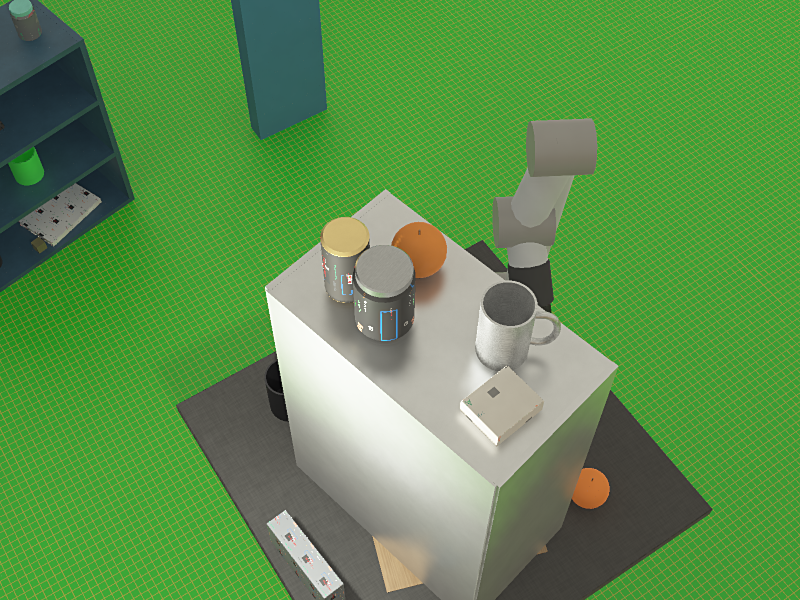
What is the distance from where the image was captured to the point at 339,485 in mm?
1920

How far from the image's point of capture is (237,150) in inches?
141.12

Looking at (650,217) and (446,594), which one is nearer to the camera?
(446,594)

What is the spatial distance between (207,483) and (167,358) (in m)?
0.419

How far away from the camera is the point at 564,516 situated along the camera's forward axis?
193.4 cm

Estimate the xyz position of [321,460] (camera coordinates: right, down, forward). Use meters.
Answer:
(-0.138, 0.281, 1.902)

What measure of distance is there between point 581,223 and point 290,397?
1.844 metres

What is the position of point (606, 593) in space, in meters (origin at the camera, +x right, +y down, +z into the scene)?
(0.530, 0.753, 2.785)

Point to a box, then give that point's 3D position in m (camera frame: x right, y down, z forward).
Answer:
(304, 559), at (-0.164, 0.445, 1.860)

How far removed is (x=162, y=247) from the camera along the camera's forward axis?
3369mm

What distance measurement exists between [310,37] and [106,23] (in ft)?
3.136

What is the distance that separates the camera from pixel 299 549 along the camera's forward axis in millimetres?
1869

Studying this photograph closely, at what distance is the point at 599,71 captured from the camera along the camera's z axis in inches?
149.22

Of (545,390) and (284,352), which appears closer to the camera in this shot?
(545,390)

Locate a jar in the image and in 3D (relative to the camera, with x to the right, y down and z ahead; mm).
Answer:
(384, 292), at (-20, -10, 1400)

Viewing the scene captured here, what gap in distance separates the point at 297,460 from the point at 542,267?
0.600m

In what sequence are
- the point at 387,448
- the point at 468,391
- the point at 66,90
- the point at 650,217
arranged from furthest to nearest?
1. the point at 650,217
2. the point at 66,90
3. the point at 387,448
4. the point at 468,391

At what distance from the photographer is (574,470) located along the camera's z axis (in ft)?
5.652

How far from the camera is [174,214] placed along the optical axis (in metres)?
3.439
